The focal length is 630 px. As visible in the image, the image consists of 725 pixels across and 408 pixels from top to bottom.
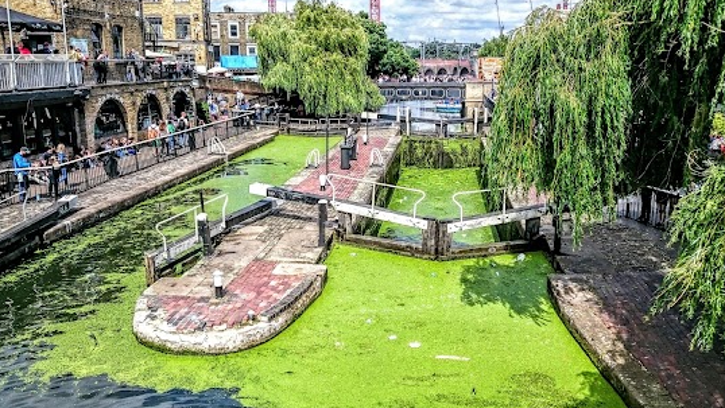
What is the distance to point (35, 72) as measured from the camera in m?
18.2

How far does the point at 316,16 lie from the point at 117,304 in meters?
20.5

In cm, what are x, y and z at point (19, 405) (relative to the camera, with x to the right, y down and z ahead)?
(-365, 215, 677)

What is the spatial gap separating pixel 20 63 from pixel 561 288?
15.7m

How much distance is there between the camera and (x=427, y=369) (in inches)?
290

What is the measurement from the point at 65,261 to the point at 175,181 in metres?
6.65

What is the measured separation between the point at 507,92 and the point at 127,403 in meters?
5.84

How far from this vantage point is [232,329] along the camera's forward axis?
7922mm

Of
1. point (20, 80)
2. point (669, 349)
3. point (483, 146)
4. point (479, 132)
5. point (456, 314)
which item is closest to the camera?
point (669, 349)

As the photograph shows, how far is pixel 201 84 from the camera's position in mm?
34717

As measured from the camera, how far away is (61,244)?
40.7ft

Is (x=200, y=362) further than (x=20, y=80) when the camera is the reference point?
No

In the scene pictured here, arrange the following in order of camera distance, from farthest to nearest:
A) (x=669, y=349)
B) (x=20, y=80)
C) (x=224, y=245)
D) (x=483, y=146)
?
(x=483, y=146), (x=20, y=80), (x=224, y=245), (x=669, y=349)

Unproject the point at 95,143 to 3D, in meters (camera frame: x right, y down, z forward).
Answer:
(-9.85, -2.24, 23.39)

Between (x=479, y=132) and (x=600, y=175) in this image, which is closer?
(x=600, y=175)

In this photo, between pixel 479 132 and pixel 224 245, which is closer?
pixel 224 245

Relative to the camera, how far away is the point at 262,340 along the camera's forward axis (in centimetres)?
799

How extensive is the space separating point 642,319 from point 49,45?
79.1 ft

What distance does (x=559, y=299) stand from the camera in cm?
883

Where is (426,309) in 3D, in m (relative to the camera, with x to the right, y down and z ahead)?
(0.94, 1.54, 9.16)

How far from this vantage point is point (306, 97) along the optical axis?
2745 centimetres

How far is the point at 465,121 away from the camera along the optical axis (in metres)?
28.7

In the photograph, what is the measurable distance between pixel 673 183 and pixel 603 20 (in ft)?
8.02
